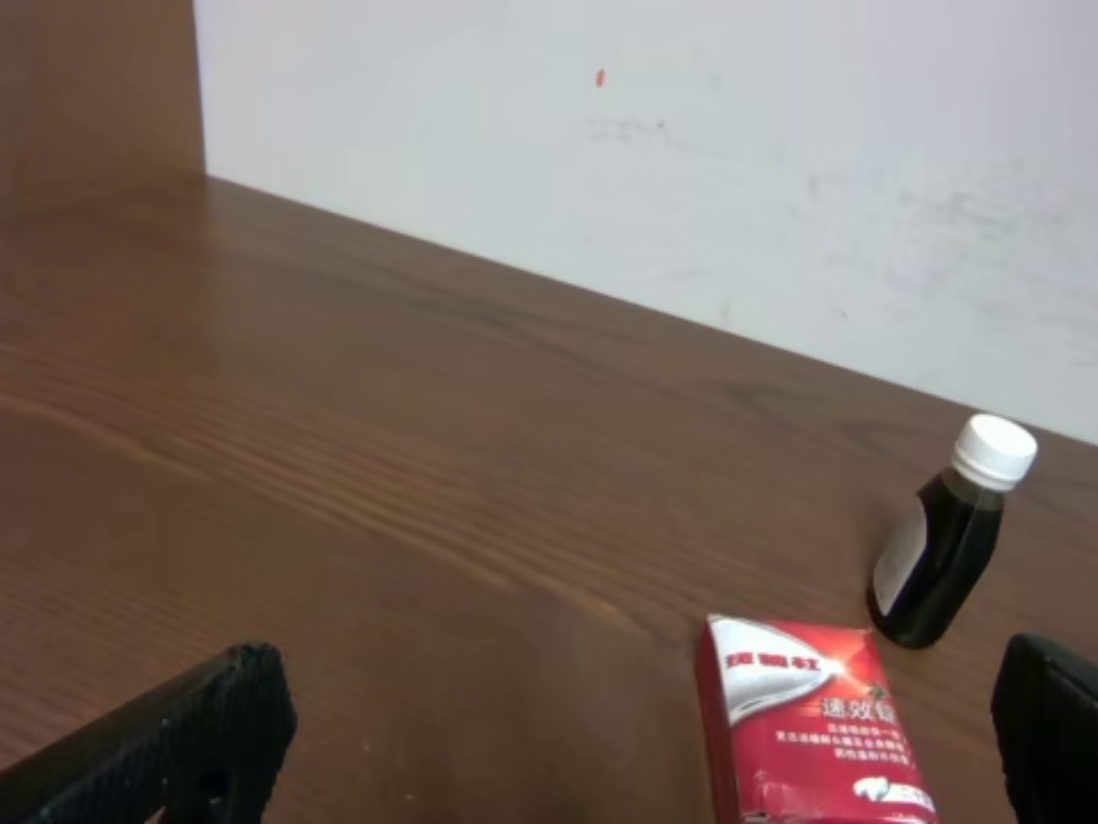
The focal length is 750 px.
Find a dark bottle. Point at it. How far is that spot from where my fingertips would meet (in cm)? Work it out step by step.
Where the fingertips would meet: at (618, 677), depth ≈ 9.5 cm
Dark bottle: at (943, 541), depth ≈ 32.8 cm
Forward = object depth - fingertip depth = 32.8 - 9.5 = 23.3 cm
Right of the fingertips ≈ 14.2 cm
Down from the fingertips ≈ 2.3 cm
Straight-line distance = sqrt(forward^2 + right^2 + down^2) = sqrt(23.3^2 + 14.2^2 + 2.3^2) = 27.4 cm
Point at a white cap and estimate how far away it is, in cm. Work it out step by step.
Position in the image: (993, 445)
Edges: (978, 484), (1009, 422)
Apparent size = sqrt((1009 - 978)^2 + (484 - 422)^2) = 69 px
True size ≈ 2.9 cm
Depth = focal length * true size / apparent size = 750 * 2.9 / 69 = 31.5 cm
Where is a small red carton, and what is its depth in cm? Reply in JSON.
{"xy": [806, 733], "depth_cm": 25.4}
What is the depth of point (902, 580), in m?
0.345
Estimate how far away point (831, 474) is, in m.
0.467
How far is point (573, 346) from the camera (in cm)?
54.3
